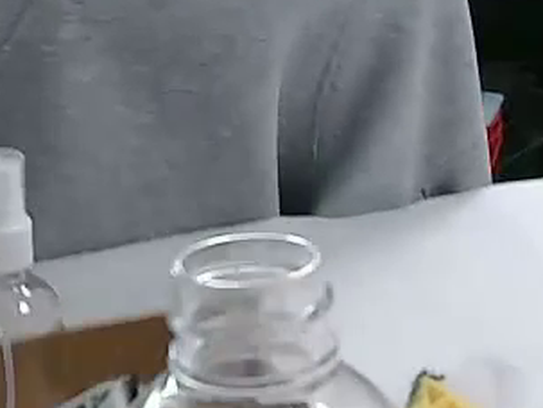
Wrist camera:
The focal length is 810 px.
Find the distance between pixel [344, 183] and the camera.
56.9 centimeters
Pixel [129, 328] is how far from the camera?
34.6 centimeters
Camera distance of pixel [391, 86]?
54.2 centimeters
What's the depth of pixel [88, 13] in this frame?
45.1 centimeters
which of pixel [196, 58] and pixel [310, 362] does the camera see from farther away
pixel [196, 58]
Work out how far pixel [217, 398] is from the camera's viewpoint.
10.1 centimeters
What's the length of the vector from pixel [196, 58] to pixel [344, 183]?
14.5 centimeters
